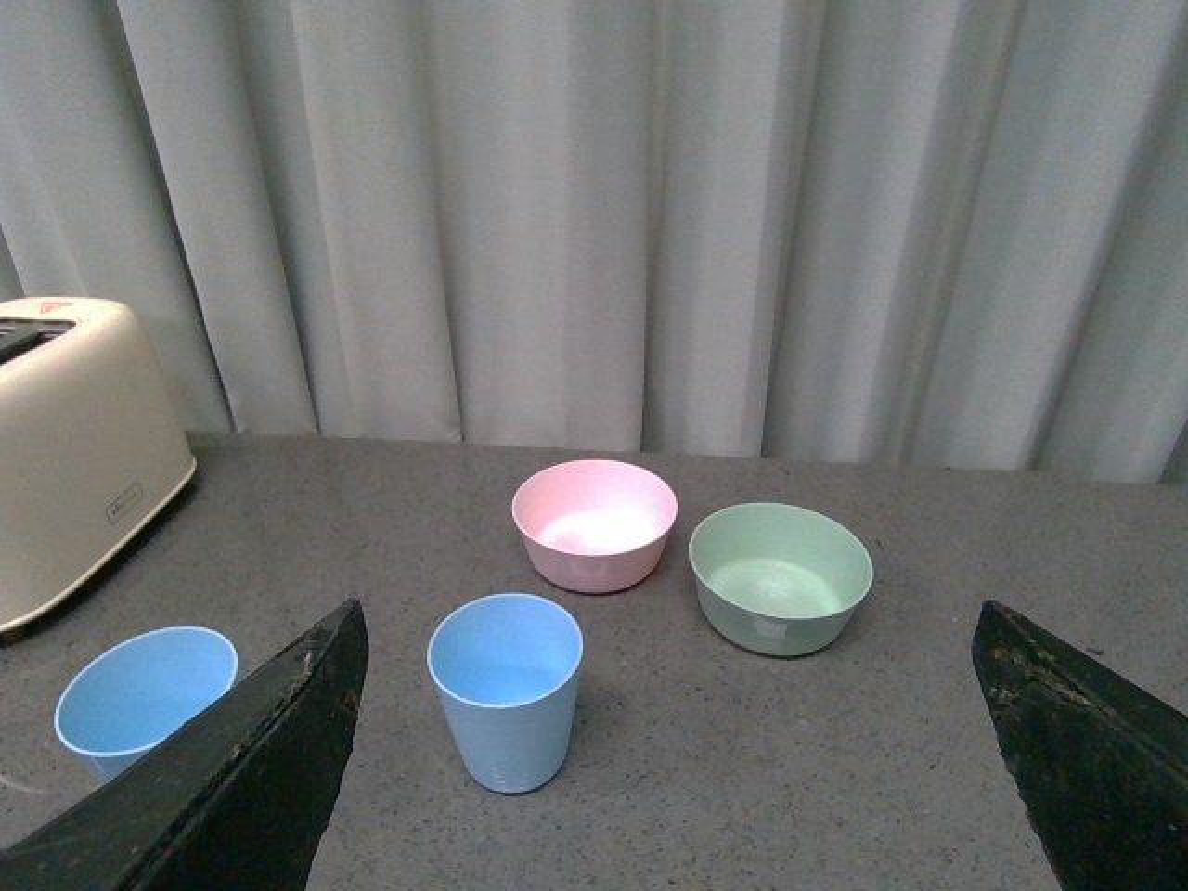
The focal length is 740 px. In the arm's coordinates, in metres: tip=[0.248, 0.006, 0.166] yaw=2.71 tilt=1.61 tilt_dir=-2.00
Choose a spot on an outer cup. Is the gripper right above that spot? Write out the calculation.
Outer cup: pixel (505, 654)
Going straight down, the gripper lands: below the picture
Error right in the picture ~ -0.065 m
Error up in the picture ~ 0.231 m
Picture right, in the arm's axes = (cos(yaw), sin(yaw)) = (cos(2.71), sin(2.71)) = (-0.908, 0.418)
Picture up, in the arm's axes = (-sin(yaw), cos(yaw)) = (-0.418, -0.908)
Move = error right * picture right + error up * picture up = -0.065 * (-0.908, 0.418) + 0.231 * (-0.418, -0.908) = (-0.038, -0.237) m
Target = tip + move = (0.248, 0.006) + (-0.038, -0.237) = (0.210, -0.231) m
Length of the move = sqrt((-0.038)**2 + (-0.237)**2) = 0.240 m
Lined up (within 0.02 m)? 0.240 >= 0.02, so no
